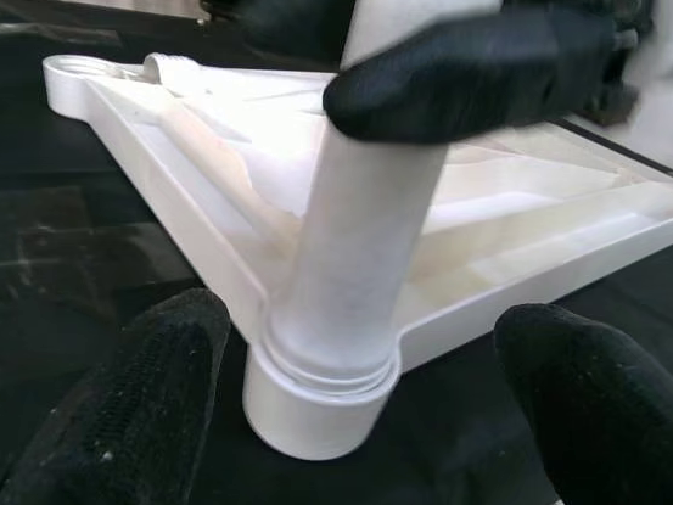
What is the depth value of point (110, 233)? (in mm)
about 246 mm
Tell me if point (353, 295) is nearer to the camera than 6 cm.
nope
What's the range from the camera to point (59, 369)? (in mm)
about 172 mm
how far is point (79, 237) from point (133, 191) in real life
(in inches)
about 2.1 in
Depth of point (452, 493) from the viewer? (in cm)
about 17.5 cm
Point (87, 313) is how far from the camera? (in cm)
about 19.7 cm
